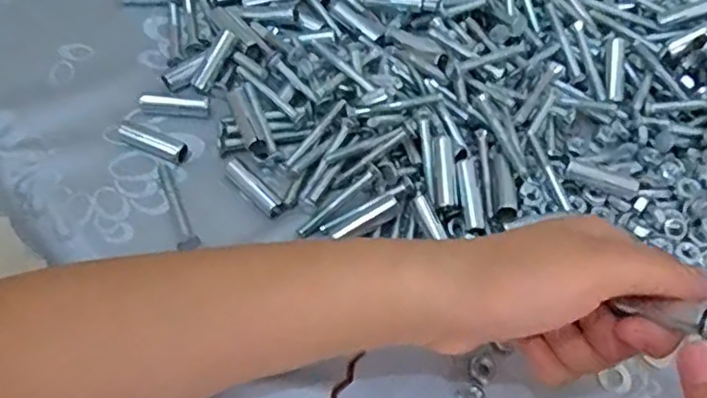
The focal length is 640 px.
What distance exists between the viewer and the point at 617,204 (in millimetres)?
364

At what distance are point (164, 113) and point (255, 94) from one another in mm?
55

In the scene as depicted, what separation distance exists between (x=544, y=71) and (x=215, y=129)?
20.7 centimetres

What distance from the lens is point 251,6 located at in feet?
1.393

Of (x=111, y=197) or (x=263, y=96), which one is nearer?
(x=111, y=197)

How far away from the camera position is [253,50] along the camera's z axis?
400 mm

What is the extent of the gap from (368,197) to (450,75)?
9.5 centimetres

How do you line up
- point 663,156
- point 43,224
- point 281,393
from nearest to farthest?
point 281,393 → point 43,224 → point 663,156

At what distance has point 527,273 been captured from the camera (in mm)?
233

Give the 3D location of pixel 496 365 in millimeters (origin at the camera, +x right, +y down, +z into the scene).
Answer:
(70, 82, 316)

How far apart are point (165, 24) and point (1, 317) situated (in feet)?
0.746

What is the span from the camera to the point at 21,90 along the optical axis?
37.9 cm

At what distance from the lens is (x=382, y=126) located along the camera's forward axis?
365 millimetres

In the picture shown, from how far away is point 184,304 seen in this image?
263mm

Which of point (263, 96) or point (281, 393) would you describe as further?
point (263, 96)

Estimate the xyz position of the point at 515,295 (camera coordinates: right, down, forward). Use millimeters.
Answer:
(58, 35, 230)

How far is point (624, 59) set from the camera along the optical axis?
0.402 metres

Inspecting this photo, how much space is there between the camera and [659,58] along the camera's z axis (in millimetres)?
401

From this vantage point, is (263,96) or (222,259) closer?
(222,259)

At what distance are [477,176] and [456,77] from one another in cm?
6.5

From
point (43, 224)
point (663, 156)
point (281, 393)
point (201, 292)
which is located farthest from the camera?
point (663, 156)

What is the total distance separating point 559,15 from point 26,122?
1.102ft

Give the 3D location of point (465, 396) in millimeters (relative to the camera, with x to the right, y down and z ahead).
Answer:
(54, 95, 308)
